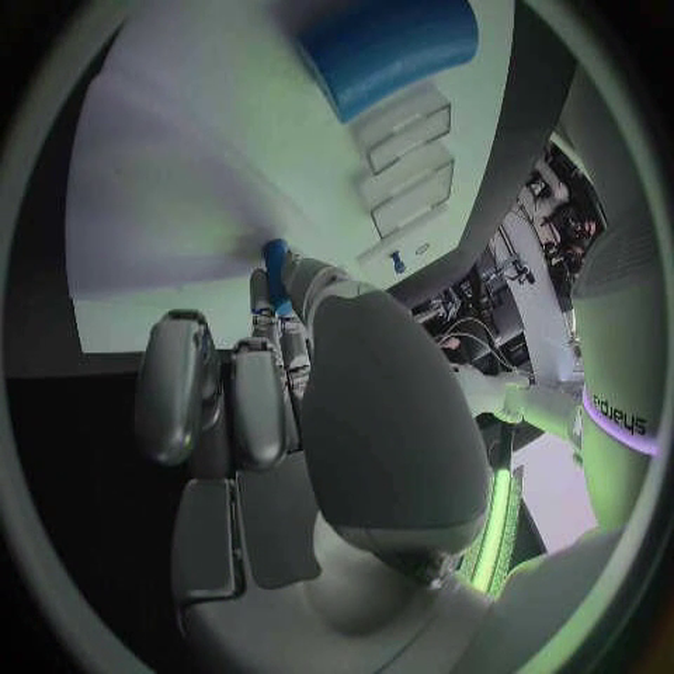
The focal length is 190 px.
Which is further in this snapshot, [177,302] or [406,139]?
[177,302]

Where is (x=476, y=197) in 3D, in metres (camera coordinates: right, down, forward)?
(0.173, -0.133, 0.163)

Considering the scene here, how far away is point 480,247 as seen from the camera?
348 millimetres

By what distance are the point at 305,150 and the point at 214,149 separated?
45mm

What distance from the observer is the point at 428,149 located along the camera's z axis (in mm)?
84

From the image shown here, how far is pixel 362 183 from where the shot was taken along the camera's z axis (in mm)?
112

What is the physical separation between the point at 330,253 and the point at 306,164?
0.280ft

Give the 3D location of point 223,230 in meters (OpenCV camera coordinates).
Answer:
(-0.063, -0.049, 0.094)

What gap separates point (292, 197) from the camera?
0.101 meters

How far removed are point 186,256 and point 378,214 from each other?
0.416 feet

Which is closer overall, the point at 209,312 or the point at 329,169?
the point at 329,169

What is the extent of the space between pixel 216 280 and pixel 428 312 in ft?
5.941

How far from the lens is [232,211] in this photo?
0.284 ft

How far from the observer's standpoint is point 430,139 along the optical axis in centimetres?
7.8

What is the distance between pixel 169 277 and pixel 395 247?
8.28 inches

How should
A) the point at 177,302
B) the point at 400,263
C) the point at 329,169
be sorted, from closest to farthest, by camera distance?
the point at 329,169 → the point at 177,302 → the point at 400,263

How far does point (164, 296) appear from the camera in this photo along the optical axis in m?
0.108

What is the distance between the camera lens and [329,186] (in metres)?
0.106

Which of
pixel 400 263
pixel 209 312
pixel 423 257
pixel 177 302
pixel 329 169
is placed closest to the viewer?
pixel 329 169

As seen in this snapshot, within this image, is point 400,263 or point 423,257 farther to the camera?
point 423,257

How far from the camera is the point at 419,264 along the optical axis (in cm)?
28.4

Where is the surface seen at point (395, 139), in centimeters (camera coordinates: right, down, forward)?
(3.4, -8.4, 7.6)

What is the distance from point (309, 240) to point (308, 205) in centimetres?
3.1
